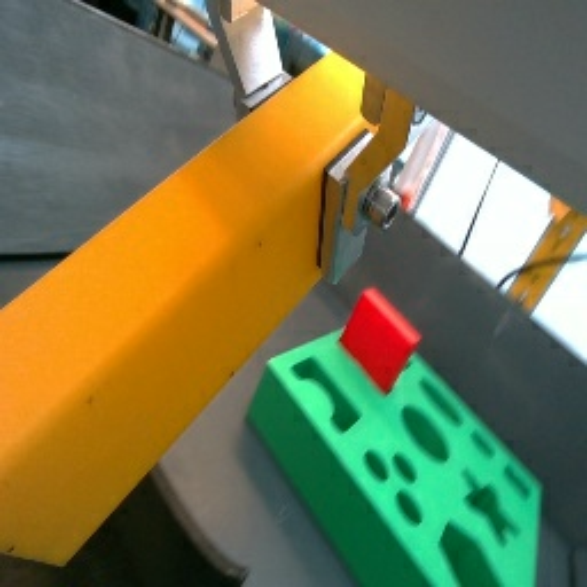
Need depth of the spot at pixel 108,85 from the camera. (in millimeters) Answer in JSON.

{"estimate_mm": 396}

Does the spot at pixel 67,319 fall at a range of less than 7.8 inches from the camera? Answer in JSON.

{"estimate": true}

